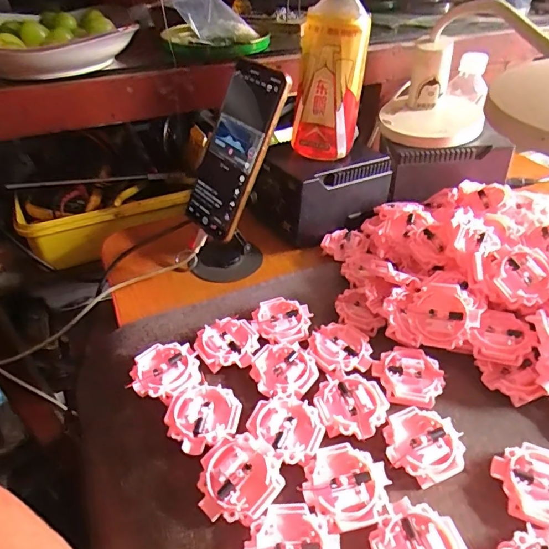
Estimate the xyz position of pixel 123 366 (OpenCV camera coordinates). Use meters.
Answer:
(-0.130, 0.079, 0.375)

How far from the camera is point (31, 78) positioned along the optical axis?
0.42 m

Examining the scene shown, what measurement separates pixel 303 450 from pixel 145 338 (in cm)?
17.9

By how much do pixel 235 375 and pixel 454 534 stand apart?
187 mm

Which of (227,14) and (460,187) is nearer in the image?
(460,187)

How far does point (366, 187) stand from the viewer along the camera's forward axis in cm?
51.3

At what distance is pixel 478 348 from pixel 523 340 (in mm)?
36

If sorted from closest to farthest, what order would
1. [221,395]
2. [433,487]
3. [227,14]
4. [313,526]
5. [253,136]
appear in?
[313,526], [433,487], [221,395], [253,136], [227,14]

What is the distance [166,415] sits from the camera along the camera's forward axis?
1.051 ft

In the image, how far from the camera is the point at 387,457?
0.993 feet

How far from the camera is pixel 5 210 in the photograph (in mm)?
557

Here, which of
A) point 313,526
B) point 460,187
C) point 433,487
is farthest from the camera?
point 460,187

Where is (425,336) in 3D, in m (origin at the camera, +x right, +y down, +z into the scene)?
(0.127, 0.052, 0.367)

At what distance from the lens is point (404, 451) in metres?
0.30

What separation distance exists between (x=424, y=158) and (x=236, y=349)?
345mm

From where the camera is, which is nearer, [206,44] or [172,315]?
[172,315]

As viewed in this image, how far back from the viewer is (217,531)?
10.71 inches

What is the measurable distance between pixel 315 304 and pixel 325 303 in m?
0.01

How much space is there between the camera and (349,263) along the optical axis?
47.0 cm

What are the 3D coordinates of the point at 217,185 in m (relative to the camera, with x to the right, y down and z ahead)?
(-0.057, -0.089, 0.433)

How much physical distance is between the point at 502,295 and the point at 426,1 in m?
0.61

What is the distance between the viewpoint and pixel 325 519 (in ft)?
0.88
